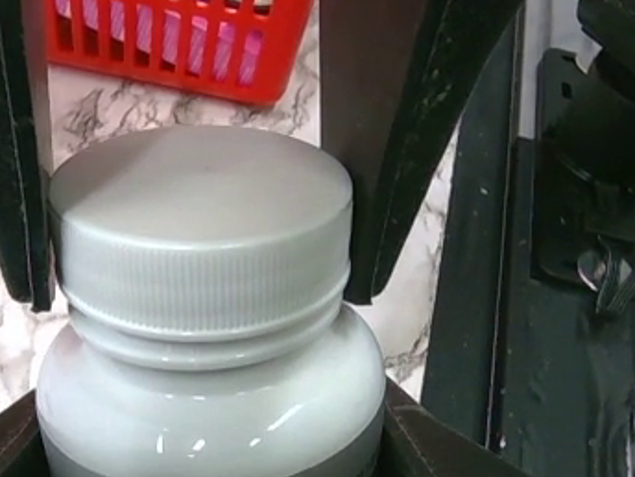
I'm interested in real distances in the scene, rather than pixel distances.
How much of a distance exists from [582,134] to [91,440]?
38.3cm

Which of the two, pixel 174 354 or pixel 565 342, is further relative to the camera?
pixel 565 342

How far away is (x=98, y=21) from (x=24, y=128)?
1.080 ft

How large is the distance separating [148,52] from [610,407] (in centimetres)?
29.4

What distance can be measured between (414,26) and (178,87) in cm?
36.2

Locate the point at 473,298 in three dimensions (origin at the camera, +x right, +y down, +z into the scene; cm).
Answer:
(7.7, 3.0, 36.8)

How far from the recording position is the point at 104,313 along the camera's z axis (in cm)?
8.2

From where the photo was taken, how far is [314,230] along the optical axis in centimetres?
8.4

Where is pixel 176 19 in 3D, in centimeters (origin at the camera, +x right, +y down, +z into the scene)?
(-7.3, -11.2, 37.6)

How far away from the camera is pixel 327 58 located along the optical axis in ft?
0.360

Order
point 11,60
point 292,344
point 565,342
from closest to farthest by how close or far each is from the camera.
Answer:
point 11,60, point 292,344, point 565,342

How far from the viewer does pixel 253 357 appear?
0.084 m

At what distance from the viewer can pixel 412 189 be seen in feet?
0.302

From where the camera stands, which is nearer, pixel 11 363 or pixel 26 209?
pixel 26 209

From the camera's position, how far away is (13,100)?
7.1 cm

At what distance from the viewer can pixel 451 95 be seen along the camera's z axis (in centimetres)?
8.3

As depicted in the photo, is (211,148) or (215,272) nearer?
(215,272)

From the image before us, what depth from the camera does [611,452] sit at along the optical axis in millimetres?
325

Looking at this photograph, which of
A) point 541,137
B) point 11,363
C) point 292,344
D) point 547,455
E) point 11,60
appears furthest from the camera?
point 541,137

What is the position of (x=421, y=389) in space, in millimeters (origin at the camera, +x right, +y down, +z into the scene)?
(47, 68, 329)

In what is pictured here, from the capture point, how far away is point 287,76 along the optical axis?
40.4cm

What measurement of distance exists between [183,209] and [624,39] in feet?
1.072

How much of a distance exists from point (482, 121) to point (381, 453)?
38.0cm
